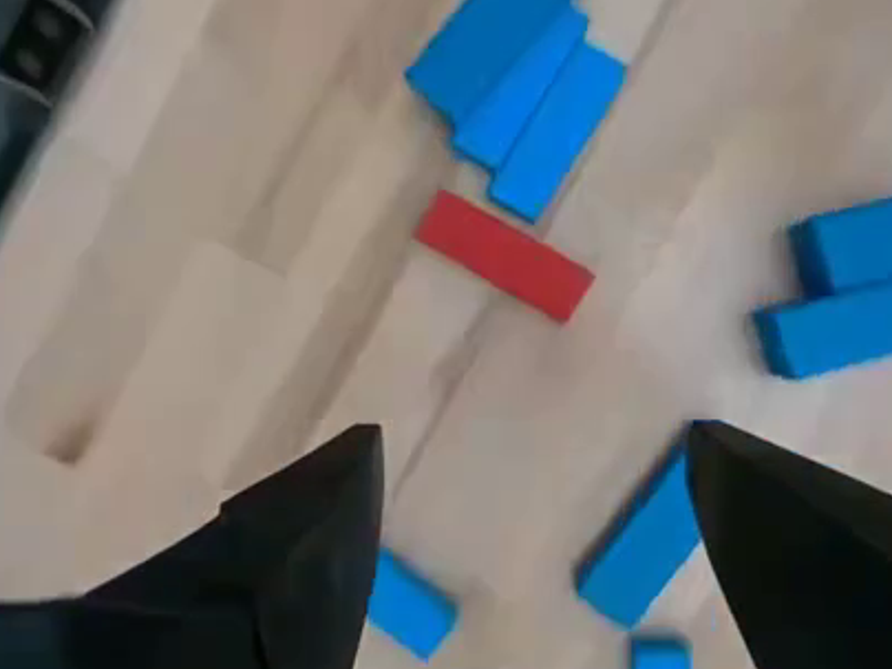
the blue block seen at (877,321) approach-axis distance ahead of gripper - 16.9 centimeters.
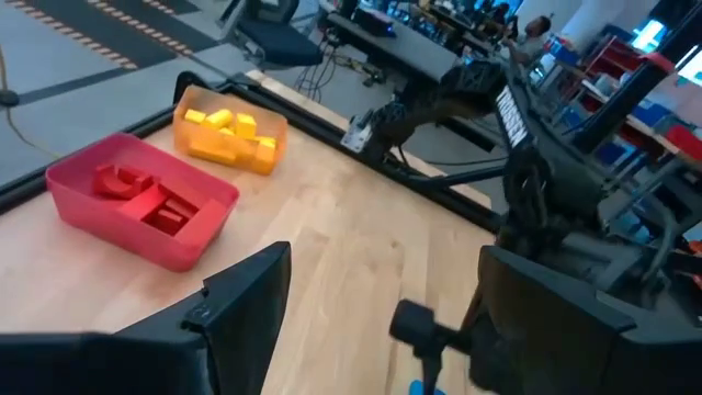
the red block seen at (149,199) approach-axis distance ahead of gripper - 32.8 centimeters.
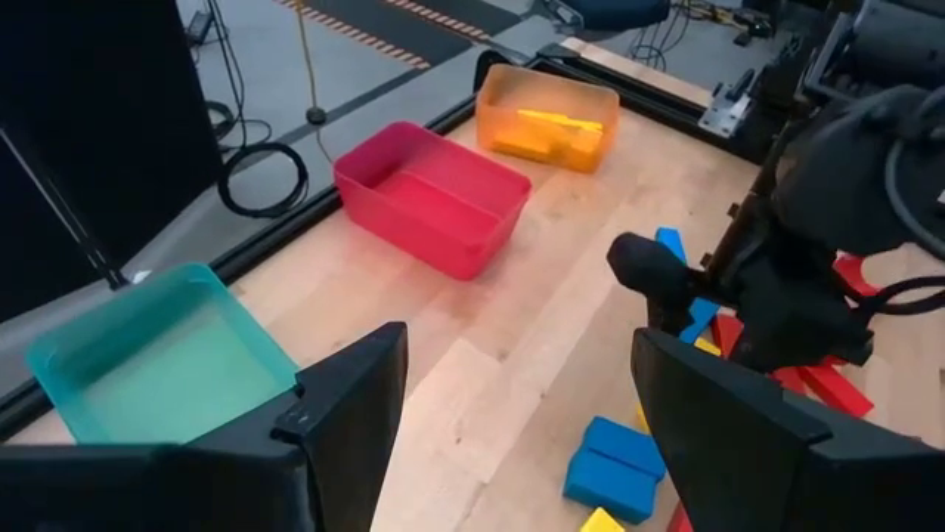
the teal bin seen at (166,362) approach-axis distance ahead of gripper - 24.6 centimeters.
